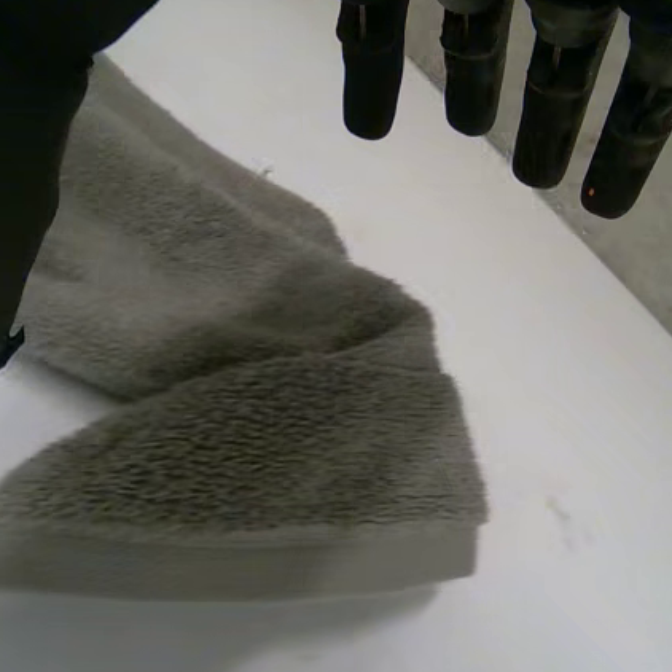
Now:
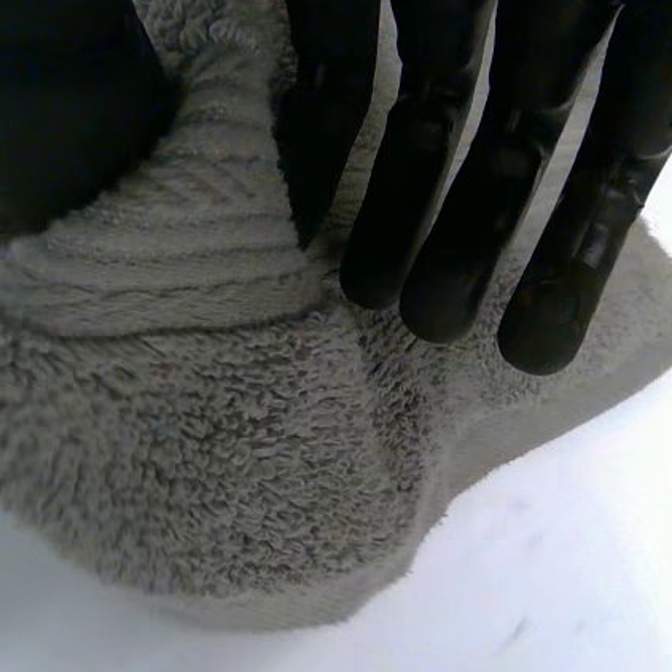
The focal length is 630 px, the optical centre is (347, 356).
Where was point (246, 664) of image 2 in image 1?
out of view
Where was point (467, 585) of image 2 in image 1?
out of view
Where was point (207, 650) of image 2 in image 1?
out of view
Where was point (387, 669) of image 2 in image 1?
out of view
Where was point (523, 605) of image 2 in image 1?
out of view
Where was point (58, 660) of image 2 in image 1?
out of view
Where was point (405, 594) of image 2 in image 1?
out of view
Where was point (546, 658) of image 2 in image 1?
out of view
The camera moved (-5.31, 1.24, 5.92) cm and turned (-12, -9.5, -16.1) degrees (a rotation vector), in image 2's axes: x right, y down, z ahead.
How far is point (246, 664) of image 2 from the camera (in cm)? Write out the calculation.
Match in image 1: out of view, so can't triangulate
Depth ≈ 13.7 cm
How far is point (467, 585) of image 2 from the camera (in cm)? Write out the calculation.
Match in image 1: out of view, so can't triangulate
Depth ≈ 16.9 cm
